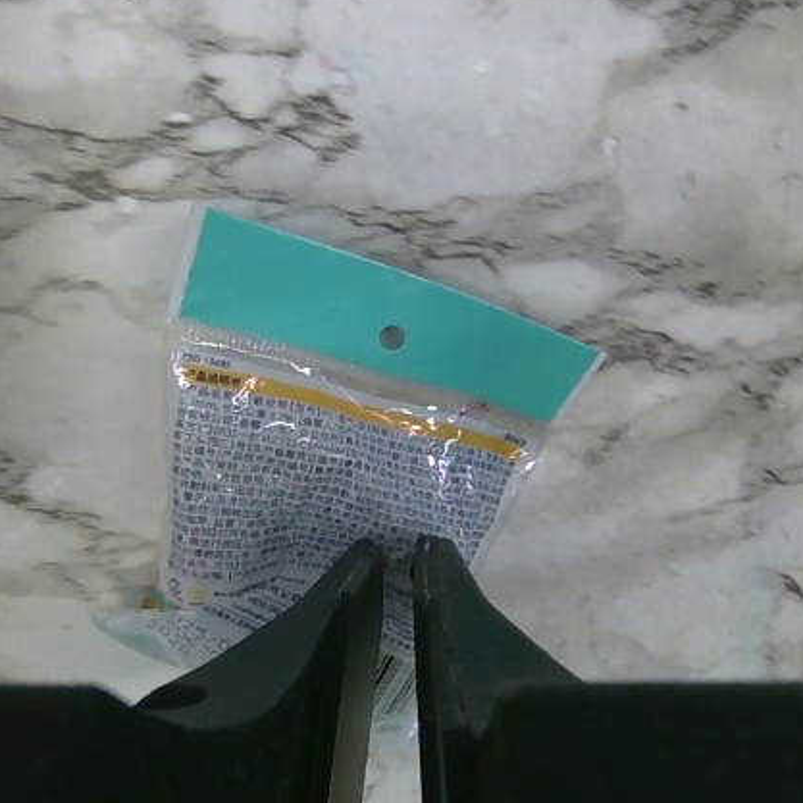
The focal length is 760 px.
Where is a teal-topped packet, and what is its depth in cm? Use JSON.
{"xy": [357, 401], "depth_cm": 13.6}
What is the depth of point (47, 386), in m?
0.14
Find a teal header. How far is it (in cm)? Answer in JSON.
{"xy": [262, 282], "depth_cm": 12.6}
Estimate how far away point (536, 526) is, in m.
0.17
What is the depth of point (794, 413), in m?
0.17
